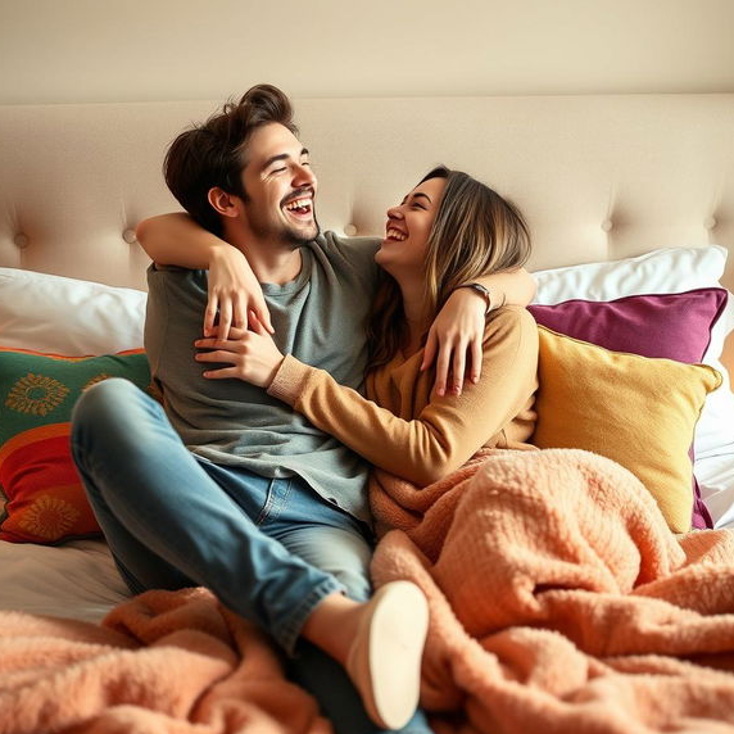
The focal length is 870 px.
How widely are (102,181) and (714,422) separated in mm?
1427

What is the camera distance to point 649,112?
6.77 feet

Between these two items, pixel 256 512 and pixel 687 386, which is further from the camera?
pixel 687 386

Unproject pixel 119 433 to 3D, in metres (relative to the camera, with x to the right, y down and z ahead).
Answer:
(-0.30, 0.08, 1.04)

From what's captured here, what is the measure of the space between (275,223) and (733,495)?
3.12 ft

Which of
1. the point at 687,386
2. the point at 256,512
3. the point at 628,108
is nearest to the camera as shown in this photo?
the point at 256,512

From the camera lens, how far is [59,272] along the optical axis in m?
1.99

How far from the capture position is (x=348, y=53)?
213cm

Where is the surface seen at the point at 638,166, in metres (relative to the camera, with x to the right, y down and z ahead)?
(0.63, -0.47, 2.05)

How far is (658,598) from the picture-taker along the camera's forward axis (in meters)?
1.04

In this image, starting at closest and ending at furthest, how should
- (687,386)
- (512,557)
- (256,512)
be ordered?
(512,557) < (256,512) < (687,386)

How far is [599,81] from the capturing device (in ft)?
7.17

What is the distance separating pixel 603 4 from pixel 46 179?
4.60ft

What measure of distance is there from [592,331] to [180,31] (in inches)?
48.4

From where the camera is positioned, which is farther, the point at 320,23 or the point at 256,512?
the point at 320,23

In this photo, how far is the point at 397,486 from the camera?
4.35 feet

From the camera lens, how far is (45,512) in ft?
4.73

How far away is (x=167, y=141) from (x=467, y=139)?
69 centimetres

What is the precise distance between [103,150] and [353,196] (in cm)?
58

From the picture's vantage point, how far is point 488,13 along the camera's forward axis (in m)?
2.14

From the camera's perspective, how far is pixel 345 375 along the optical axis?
58.7 inches

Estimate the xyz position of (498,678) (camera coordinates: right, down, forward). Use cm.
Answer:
(13, 31, 88)

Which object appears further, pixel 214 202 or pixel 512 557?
pixel 214 202
